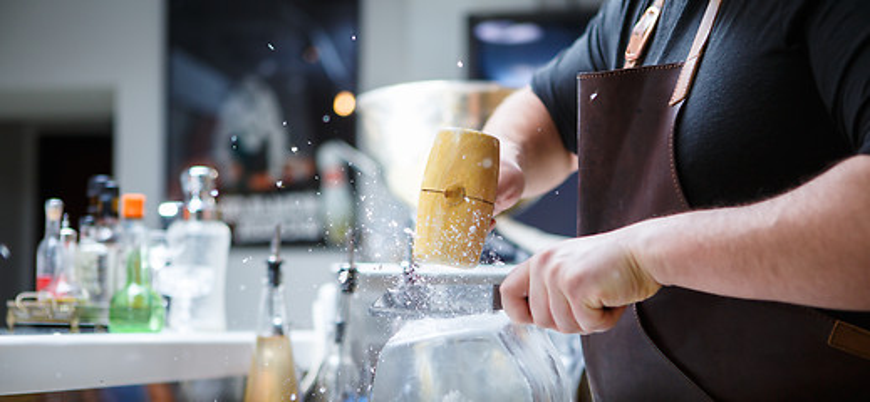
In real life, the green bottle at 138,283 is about 0.7 feet long.
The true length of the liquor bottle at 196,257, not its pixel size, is 0.9 feet.
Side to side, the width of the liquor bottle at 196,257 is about 0.3 feet.
